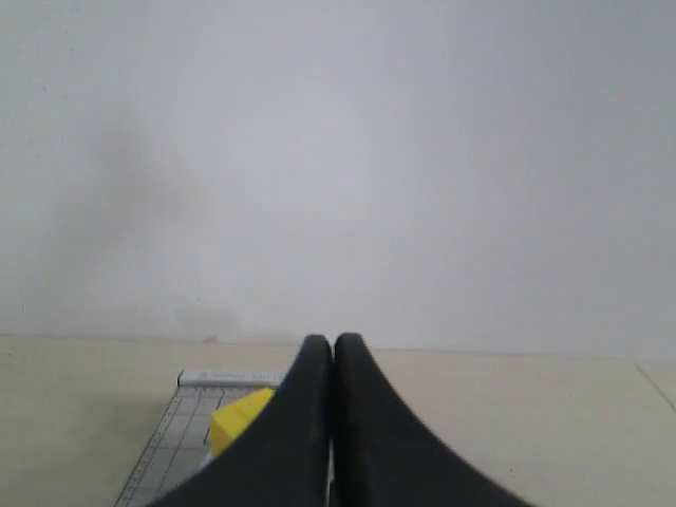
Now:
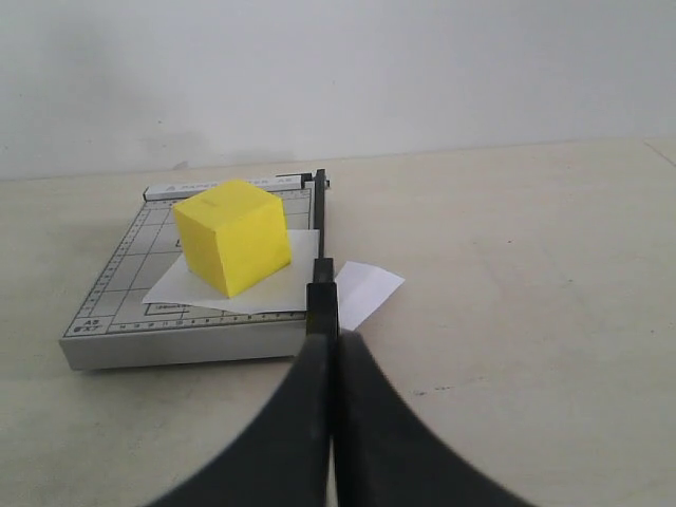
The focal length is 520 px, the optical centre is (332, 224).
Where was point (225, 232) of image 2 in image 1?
hidden
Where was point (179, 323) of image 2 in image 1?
out of view
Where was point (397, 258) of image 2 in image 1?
hidden
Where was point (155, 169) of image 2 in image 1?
[186, 341]
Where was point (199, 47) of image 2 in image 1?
[244, 244]
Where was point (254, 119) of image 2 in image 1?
[282, 306]
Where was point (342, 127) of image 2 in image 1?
[361, 321]
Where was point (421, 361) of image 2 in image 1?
out of view
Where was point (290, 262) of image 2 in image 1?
hidden
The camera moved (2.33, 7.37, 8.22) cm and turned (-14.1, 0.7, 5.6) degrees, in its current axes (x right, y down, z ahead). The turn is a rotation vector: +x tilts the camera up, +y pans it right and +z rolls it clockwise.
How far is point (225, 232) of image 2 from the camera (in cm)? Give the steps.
In image 1: hidden, so can't triangulate
Depth by eye ≈ 37.7 cm
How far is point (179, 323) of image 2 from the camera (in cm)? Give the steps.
In image 1: out of view, so can't triangulate
Depth by eye ≈ 37.9 cm
